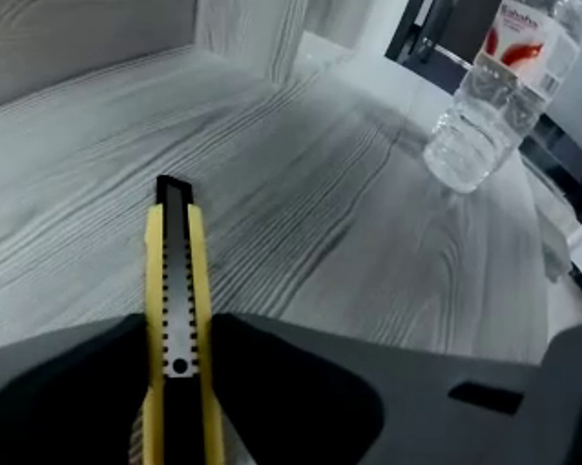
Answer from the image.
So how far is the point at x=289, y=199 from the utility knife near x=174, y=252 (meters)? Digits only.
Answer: 0.096
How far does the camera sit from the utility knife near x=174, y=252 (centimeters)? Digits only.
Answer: 11.1
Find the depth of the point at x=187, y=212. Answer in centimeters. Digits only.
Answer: 12.0
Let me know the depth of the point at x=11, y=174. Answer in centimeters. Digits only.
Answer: 11.0
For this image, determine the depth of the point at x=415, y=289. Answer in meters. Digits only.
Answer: 0.188
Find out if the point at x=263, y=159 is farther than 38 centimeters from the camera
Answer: No
